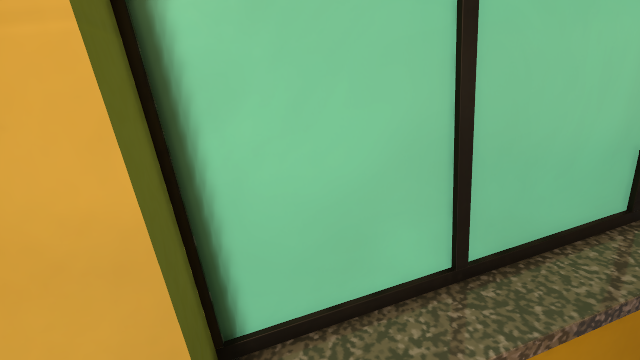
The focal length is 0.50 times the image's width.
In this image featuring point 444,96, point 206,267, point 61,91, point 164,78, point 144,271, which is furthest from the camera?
point 444,96

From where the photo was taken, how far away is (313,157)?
387 mm

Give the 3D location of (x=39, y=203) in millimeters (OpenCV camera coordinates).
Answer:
(-184, 15, 215)

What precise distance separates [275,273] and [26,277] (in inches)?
9.71

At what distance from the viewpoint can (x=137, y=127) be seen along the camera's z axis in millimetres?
278

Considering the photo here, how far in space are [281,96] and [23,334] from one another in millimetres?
291

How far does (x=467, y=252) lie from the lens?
0.495m

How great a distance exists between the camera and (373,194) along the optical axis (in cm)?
42.8

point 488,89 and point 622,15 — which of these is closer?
point 488,89

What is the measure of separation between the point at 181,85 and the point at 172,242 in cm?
15.3

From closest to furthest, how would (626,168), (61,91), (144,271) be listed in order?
1. (61,91)
2. (144,271)
3. (626,168)

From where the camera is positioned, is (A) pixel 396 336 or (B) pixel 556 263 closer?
(A) pixel 396 336

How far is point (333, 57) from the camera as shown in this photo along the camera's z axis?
1.181ft

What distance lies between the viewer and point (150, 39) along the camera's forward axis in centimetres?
30.4

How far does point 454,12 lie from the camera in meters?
0.387

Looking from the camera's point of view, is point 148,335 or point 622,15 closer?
point 148,335

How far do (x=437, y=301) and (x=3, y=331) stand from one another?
1.551 ft

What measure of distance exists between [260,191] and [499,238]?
1.289ft

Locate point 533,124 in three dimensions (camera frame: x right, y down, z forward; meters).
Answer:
(0.310, -0.081, 0.476)

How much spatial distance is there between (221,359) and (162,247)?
227 mm

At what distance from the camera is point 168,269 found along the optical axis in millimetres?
276

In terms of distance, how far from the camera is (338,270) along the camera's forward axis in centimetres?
44.6

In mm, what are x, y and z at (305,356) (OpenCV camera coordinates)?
(-18, 225, 417)
